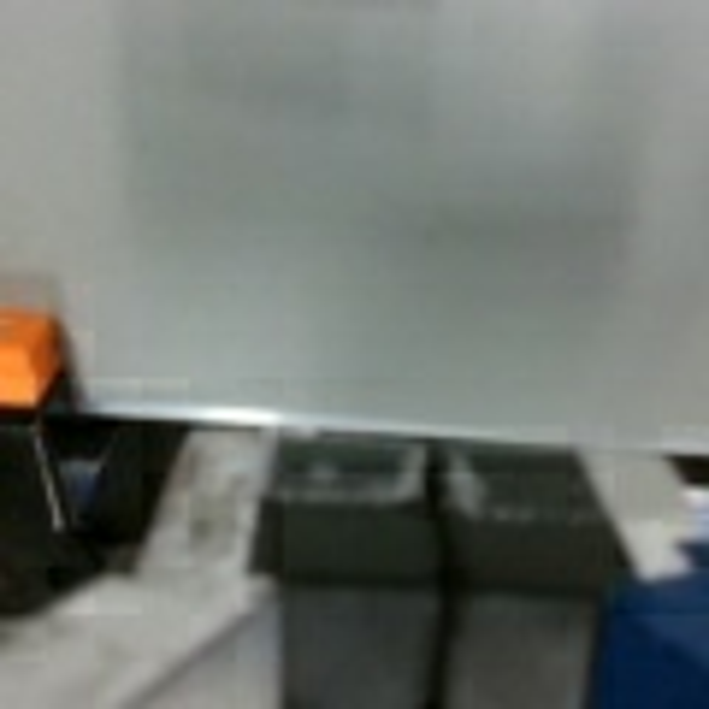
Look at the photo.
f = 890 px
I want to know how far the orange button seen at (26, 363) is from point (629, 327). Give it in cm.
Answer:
approximately 12.7 cm
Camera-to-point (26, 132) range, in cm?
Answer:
approximately 17.6 cm
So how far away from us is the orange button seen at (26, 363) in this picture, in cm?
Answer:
approximately 18.9 cm
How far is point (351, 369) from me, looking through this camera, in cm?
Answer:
approximately 20.2 cm
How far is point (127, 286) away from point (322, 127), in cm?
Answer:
approximately 5.6 cm
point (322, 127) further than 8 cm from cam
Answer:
yep
